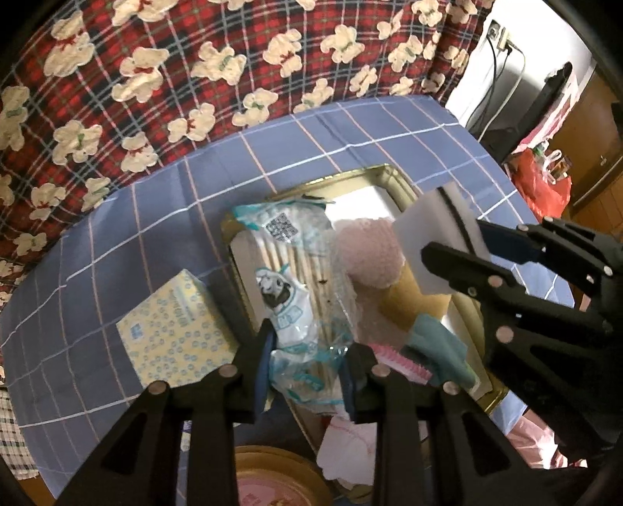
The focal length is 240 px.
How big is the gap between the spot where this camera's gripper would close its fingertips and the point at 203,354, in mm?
85

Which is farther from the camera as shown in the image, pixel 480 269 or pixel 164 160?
pixel 164 160

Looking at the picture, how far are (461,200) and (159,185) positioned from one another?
345 mm

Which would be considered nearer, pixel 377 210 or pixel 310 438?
pixel 310 438

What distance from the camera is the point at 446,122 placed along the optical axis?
361mm

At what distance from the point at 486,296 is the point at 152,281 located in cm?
29.2

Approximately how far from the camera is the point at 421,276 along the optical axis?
137 mm

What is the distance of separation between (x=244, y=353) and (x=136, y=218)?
278 millimetres

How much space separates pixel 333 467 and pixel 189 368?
123mm

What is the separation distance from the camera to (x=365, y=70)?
29.7 centimetres

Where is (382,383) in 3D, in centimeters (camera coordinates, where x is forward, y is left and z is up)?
(7.0, -2.6, -4.0)

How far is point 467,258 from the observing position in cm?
9.2

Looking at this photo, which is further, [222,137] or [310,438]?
[222,137]

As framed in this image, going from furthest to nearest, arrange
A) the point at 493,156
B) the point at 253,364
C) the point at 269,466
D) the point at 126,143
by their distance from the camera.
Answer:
the point at 493,156
the point at 126,143
the point at 269,466
the point at 253,364

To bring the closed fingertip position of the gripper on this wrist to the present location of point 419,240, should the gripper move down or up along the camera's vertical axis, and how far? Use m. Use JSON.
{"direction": "up", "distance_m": 0.049}

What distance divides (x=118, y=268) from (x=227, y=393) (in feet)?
0.872

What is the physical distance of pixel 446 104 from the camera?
0.425 metres

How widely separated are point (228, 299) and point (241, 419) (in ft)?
0.567

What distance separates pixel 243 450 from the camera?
0.146 meters

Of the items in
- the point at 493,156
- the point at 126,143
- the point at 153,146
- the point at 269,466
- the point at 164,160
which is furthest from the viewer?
the point at 493,156

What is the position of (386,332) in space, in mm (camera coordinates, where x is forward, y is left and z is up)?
(212, -79, -65)

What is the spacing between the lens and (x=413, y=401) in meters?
0.059

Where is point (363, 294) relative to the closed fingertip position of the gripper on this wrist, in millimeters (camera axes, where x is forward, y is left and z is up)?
(84, -54, 8)

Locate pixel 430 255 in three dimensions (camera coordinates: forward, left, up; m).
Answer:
(0.114, -0.067, 0.005)

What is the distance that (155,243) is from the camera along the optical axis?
24.6cm

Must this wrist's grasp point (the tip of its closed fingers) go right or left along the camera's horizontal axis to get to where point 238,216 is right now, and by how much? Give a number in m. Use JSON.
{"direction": "left", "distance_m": 0.029}

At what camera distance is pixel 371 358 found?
8.6 centimetres
